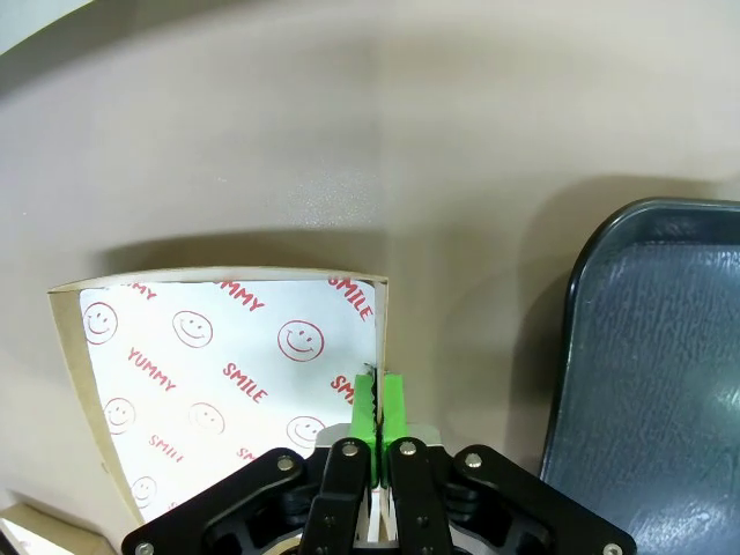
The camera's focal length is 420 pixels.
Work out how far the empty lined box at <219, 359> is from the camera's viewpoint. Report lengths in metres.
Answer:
Estimated at 0.149 m.
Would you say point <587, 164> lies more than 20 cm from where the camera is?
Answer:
Nope
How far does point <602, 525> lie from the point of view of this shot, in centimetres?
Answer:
Maybe 6.7 cm.
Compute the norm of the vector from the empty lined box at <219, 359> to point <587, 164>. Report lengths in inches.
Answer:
Somewhere around 5.9 in.
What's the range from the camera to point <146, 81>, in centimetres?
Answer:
I'd say 12.6 cm.
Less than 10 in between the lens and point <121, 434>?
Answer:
Yep
